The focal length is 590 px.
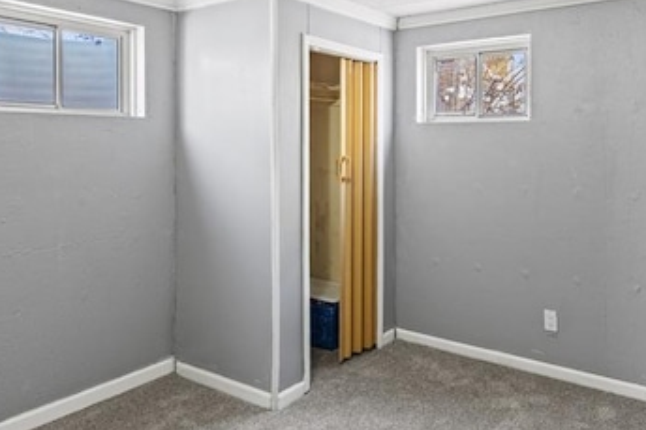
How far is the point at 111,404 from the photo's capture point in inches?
133

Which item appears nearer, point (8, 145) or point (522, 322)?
point (8, 145)

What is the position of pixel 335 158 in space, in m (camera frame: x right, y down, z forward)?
(0.10, -0.40, 4.14)

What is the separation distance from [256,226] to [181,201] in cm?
65

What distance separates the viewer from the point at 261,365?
3.32 meters

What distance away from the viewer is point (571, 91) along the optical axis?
3271 mm

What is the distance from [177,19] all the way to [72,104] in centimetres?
82

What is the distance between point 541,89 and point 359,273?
66.0 inches

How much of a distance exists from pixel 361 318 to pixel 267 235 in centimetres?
112

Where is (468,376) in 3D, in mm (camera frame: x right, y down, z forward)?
(896, 979, 3571)

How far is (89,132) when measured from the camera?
10.7ft

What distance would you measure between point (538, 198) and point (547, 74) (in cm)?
75

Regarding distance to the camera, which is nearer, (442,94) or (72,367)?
(72,367)

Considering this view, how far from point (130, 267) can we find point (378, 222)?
5.22 ft

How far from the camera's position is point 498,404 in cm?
318

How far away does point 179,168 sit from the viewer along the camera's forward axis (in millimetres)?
3681

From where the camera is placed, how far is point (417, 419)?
3056mm

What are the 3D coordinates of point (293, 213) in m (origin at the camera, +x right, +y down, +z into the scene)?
(-0.15, -0.02, 3.32)

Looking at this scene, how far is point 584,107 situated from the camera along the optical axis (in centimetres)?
323

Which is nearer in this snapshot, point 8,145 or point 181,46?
point 8,145

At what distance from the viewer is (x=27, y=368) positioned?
3103 mm
